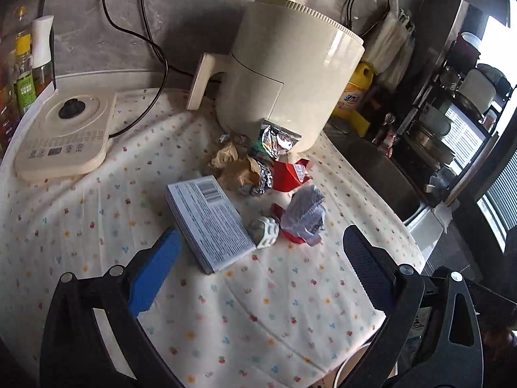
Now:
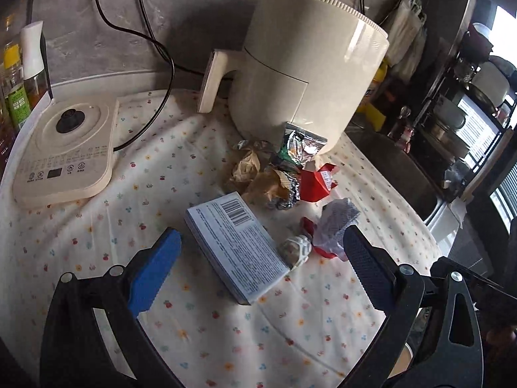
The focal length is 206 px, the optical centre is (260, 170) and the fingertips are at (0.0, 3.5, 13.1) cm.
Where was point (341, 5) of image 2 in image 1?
[318, 15]
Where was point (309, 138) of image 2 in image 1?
[284, 133]
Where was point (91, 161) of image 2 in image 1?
[88, 143]
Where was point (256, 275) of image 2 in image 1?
[222, 247]
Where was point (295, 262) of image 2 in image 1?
[260, 239]
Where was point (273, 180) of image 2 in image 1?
[245, 165]
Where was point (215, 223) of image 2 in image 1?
[190, 198]
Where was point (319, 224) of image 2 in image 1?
[287, 209]
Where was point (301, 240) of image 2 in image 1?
[267, 220]
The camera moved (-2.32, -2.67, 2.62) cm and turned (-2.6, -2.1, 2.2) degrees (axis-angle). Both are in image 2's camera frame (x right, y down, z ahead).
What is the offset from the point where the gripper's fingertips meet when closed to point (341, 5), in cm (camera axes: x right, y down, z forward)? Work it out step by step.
Match in image 1: (318, 15)
Lens distortion: too large to triangulate
Depth by eye ≈ 16.8 cm
Right of the camera ≈ 9.5 cm
Down from the camera ≈ -19.3 cm
From the fingertips = (right, down, depth) - fingertips = (9.5, -19.3, 16.8) - (0.0, 3.5, 13.1) = (9.5, -22.8, 3.7) cm
Between the fingers? no
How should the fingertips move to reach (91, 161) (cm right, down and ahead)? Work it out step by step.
Match in image 1: (88, 143)
Lens distortion: too large to triangulate
Depth by eye ≈ 18.8 cm
Right of the camera ≈ -20.7 cm
Down from the camera ≈ -1.2 cm
From the fingertips = (right, down, depth) - fingertips = (-20.7, -1.2, 18.8) - (0.0, 3.5, 13.1) = (-20.7, -4.7, 5.7) cm
Between the fingers? no
